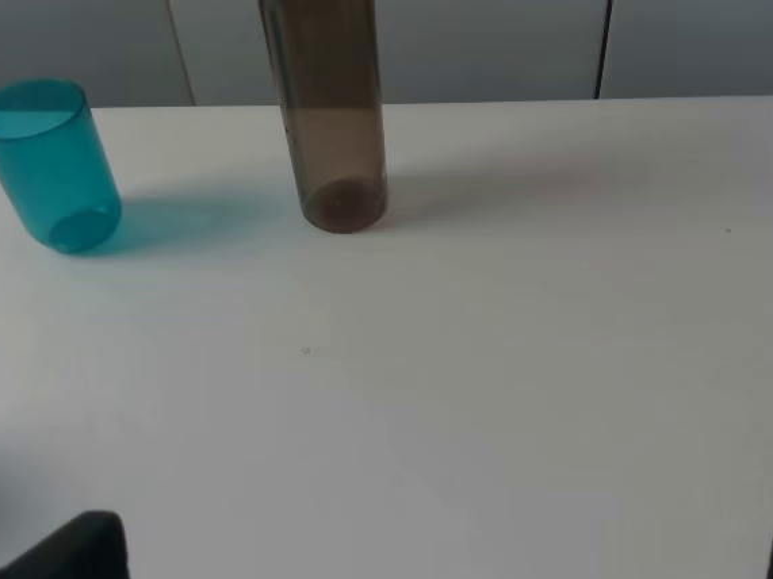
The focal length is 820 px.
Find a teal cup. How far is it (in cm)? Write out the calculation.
Pixel: (49, 163)
Endpoints: (20, 83), (78, 252)
Size in the image = √((78 − 20)² + (252 − 83)²) = 179 px
Physical size ≈ 11.2 cm
Depth = focal length × physical size / size in the image = 820 × 11.2 / 179 = 51.3 cm
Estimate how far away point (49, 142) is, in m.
0.495
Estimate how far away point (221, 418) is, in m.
0.457
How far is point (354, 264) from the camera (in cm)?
54.1
